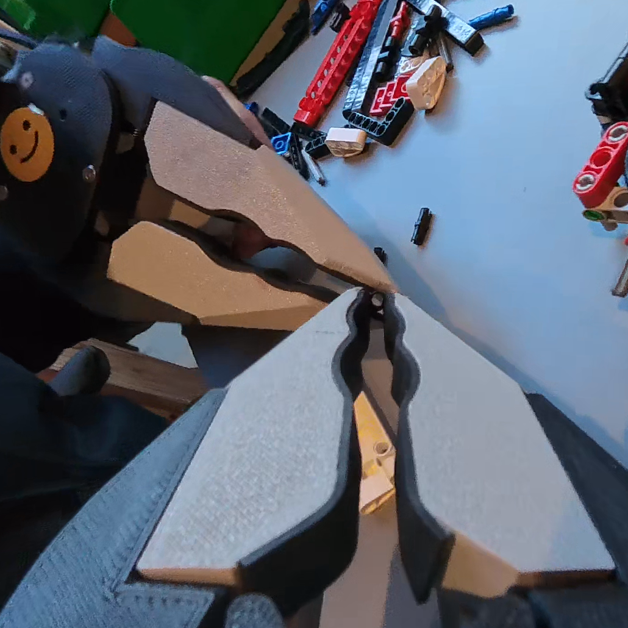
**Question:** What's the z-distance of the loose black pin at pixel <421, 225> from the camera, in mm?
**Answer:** 212 mm.

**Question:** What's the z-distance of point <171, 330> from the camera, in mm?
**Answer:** 1988 mm.

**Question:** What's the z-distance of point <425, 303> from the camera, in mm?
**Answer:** 200 mm.

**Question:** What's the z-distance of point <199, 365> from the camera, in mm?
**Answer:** 323 mm.

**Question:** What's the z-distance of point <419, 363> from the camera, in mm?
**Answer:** 101 mm.

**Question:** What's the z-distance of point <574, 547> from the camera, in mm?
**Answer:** 61 mm.

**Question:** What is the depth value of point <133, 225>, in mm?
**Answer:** 197 mm.

